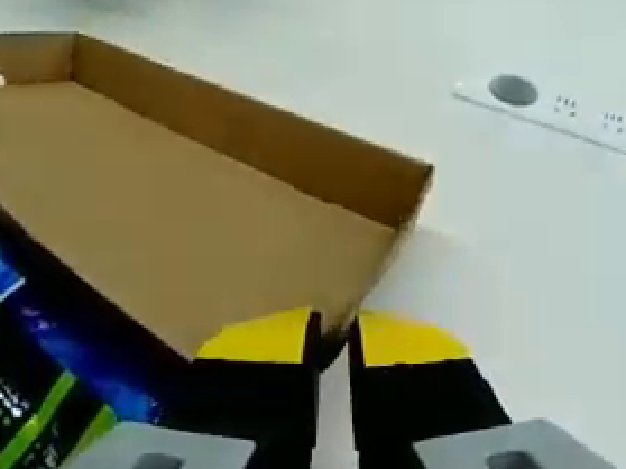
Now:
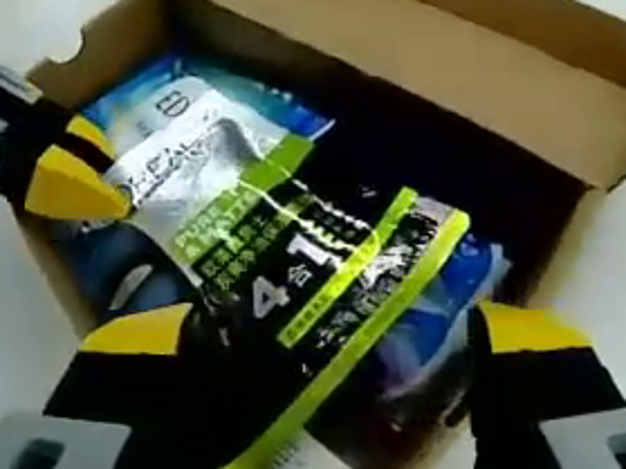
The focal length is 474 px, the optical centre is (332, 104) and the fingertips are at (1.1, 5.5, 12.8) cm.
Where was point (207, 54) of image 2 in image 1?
out of view
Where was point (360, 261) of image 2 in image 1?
[26, 438]
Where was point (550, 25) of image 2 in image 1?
[304, 158]
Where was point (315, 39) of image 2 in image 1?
[5, 189]
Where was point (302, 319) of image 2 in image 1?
out of view
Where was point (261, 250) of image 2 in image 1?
out of view
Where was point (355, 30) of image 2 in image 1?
[82, 173]
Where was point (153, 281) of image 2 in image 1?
out of view
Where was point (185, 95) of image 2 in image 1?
out of view
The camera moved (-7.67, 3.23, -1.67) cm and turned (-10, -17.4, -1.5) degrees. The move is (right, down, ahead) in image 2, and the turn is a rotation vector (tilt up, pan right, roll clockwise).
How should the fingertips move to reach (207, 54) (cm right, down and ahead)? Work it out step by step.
Match in image 1: out of view, so can't triangulate
Depth ~ 30.1 cm
Right of the camera ~ -8.1 cm
Down from the camera ~ -3.2 cm
From the fingertips = (right, down, depth) - fingertips = (-8.1, -3.2, 30.1) - (1.1, 5.5, 12.8) = (-9.2, -8.7, 17.3) cm
Is that point where the fingertips would close? no
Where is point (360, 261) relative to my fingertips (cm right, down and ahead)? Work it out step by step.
Match in image 1: (26, 438)
Lens distortion: too large to triangulate
Depth ~ 15.9 cm
Right of the camera ~ 1.0 cm
Down from the camera ~ 5.5 cm
From the fingertips = (right, down, depth) - fingertips = (1.0, 5.5, 15.9) - (1.1, 5.5, 12.8) = (-0.1, 0.0, 3.1) cm
Is that point where the fingertips would close? no
